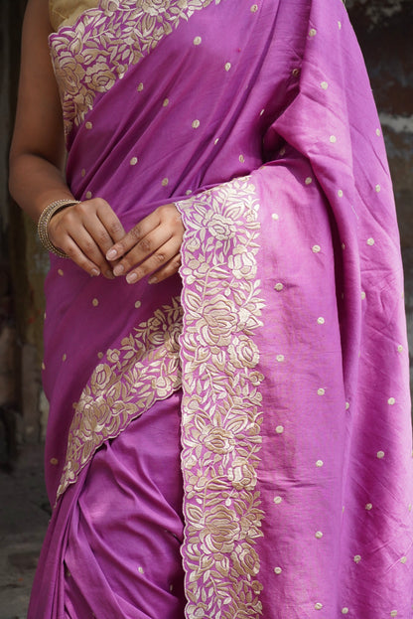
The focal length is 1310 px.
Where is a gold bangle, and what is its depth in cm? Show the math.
Location: (46, 221)
Edge pixels: (47, 249), (58, 200)
Size in the image = √((58 − 47)² + (249 − 200)²) = 50 px
Real size ≈ 5.8 cm
Depth = focal length × real size ÷ size in the image = 1310 × 5.8 ÷ 50 = 152.0 cm
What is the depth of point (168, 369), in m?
1.418
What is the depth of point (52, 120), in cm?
166.0
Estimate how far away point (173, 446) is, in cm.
140.8
